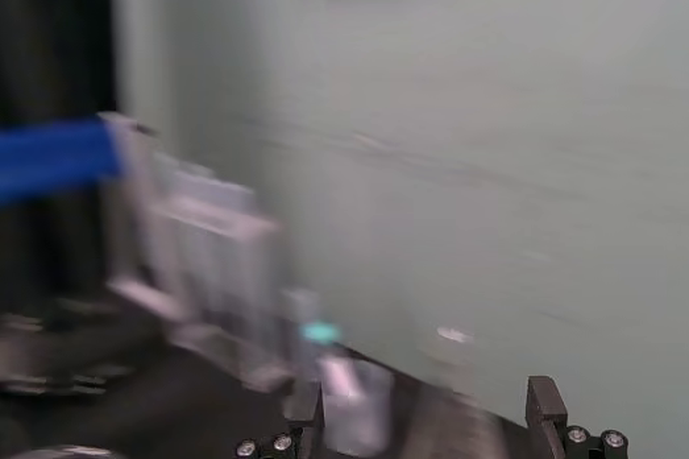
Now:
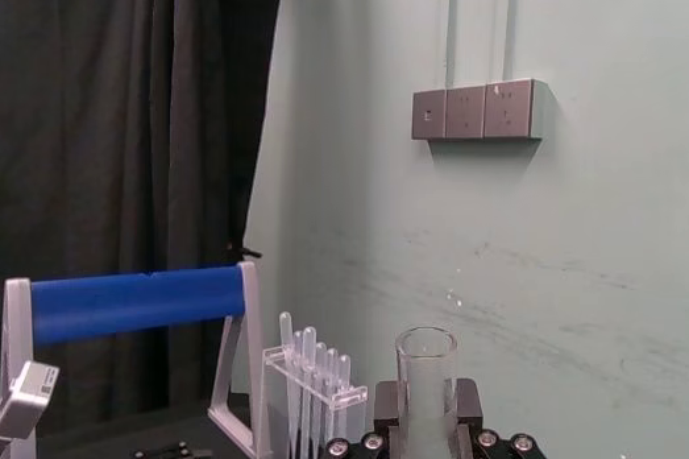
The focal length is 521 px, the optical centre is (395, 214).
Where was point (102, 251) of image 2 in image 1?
out of view
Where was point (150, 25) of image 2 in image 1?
out of view
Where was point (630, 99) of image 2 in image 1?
out of view
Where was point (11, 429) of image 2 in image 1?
out of view
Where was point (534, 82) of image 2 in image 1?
out of view
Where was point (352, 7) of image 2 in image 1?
out of view
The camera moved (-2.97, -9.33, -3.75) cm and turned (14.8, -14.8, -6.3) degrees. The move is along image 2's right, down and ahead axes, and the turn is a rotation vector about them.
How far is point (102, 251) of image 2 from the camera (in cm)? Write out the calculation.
Same point in image 1: out of view, so can't triangulate
Depth ≈ 114.6 cm
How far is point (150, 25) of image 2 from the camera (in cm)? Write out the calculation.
Same point in image 1: out of view, so can't triangulate
Depth ≈ 107.5 cm
